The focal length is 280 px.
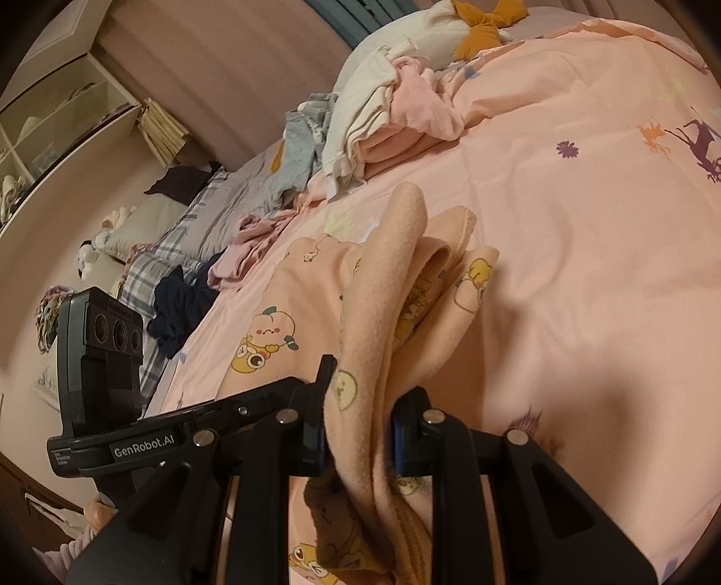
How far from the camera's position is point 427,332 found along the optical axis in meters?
0.100

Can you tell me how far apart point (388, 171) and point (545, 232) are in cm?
31.0

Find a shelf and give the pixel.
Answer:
(54, 117)

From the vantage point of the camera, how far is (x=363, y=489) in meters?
0.071

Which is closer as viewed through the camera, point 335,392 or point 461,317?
point 335,392

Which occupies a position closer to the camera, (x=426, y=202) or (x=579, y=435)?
(x=579, y=435)

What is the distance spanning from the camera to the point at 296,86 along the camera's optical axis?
101.7 centimetres

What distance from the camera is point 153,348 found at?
0.660m

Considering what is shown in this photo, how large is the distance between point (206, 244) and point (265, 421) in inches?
37.83

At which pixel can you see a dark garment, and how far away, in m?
(180, 306), 0.586 m

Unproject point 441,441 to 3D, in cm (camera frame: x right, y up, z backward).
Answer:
(2.3, -4.2, -6.9)

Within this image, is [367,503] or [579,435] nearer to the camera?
[367,503]

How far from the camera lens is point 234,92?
3.386 feet

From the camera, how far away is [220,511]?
4.7 cm

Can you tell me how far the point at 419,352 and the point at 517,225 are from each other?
17.7 centimetres

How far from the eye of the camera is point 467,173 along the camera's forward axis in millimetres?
295

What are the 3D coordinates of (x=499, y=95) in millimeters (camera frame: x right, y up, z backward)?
(210, 305, -303)

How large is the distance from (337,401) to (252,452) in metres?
0.030

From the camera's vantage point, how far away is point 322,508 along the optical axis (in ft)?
0.233
